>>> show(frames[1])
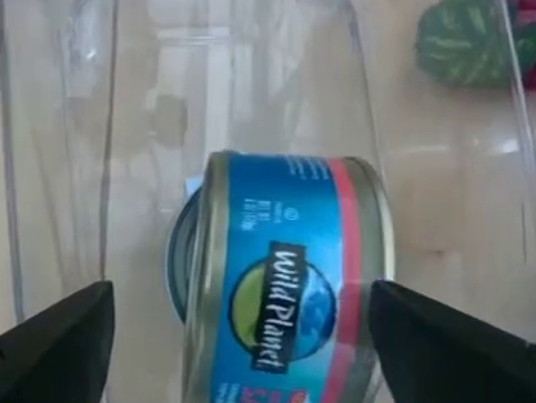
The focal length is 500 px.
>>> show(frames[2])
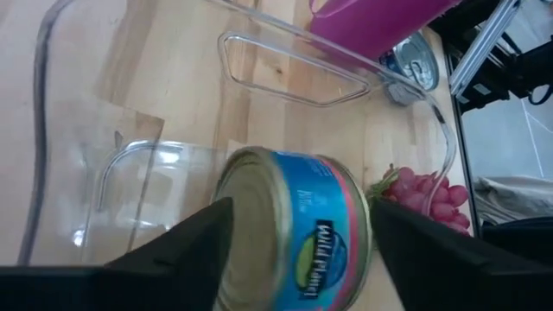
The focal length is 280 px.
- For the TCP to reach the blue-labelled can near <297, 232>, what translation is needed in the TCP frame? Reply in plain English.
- To get to the blue-labelled can near <297, 232>: 0.3 cm left, 0.3 cm down and 1.3 cm back.
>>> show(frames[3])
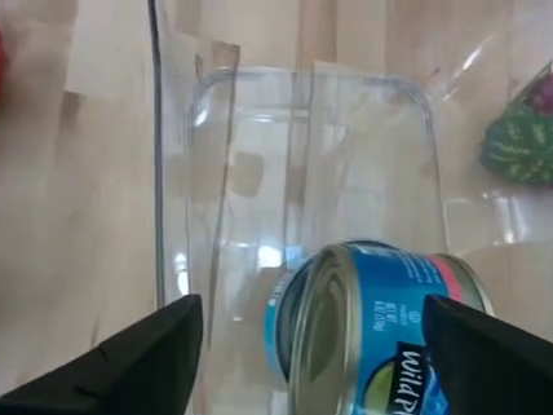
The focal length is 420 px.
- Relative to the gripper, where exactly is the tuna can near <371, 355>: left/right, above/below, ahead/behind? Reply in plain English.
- To get to the tuna can near <371, 355>: 1.5 cm right, 1.4 cm down and 0.1 cm back.
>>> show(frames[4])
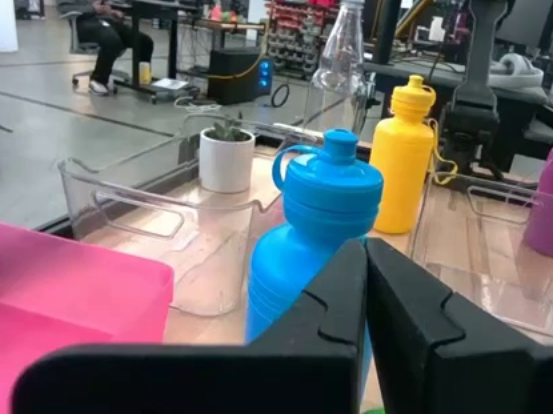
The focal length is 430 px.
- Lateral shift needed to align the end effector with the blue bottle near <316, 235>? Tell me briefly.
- Probably 1.5 cm left.
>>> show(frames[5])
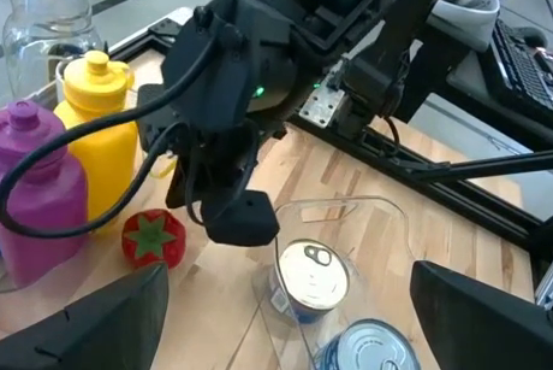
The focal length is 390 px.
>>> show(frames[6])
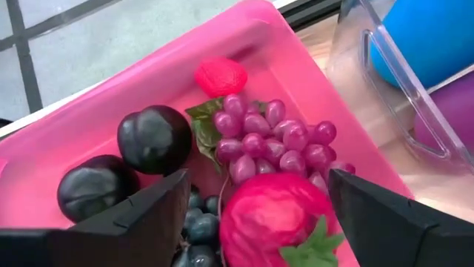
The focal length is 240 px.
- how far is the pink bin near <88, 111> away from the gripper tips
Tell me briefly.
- Roughly 15.5 cm.
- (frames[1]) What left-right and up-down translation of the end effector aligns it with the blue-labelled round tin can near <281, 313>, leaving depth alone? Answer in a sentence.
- Go 0.9 cm right and 0.6 cm down.
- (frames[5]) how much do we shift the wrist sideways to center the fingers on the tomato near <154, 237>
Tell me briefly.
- Estimate: 11.3 cm left.
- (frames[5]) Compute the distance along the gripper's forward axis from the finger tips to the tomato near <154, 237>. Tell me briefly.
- 25.4 cm in the pointing direction.
